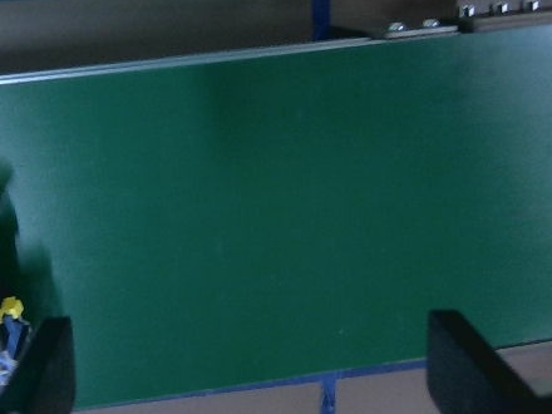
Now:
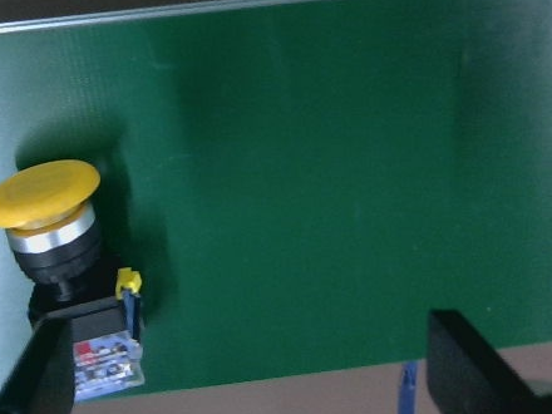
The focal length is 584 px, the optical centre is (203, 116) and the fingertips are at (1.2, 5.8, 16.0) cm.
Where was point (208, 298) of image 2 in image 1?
[90, 323]
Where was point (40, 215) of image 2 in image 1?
out of view
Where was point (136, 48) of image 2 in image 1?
[22, 106]
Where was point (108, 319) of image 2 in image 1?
out of view
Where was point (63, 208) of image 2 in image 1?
out of view
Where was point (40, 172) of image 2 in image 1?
out of view
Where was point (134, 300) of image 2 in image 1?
[22, 325]
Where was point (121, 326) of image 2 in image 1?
[0, 347]
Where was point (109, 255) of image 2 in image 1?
out of view
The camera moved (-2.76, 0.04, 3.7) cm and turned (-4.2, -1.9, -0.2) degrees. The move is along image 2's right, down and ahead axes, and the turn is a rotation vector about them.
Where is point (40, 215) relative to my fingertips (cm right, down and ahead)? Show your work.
In image 1: out of view, so can't triangulate
Depth by eye ≈ 18.1 cm
Right of the camera = (x - centre x) * depth / focal length = (40 - 203) * 18.1 / 584 = -5.1 cm
Down from the camera = (y - centre y) * depth / focal length = (215 - 116) * 18.1 / 584 = 3.1 cm
Offset = (right, down, depth) - fingertips = (-5.1, 3.1, 18.1) - (1.2, 5.8, 16.0) = (-6.3, -2.7, 2.1) cm
If I closed now, would that point be between the fingertips? no
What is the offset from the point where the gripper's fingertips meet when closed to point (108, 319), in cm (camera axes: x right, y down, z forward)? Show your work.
In image 1: out of view, so can't triangulate
Depth by eye ≈ 18.8 cm
Right of the camera = (x - centre x) * depth / focal length = (108 - 203) * 18.8 / 584 = -3.1 cm
Down from the camera = (y - centre y) * depth / focal length = (319 - 116) * 18.8 / 584 = 6.5 cm
Offset = (right, down, depth) - fingertips = (-3.1, 6.5, 18.8) - (1.2, 5.8, 16.0) = (-4.3, 0.7, 2.8) cm
If I closed now, would that point be between the fingertips? no
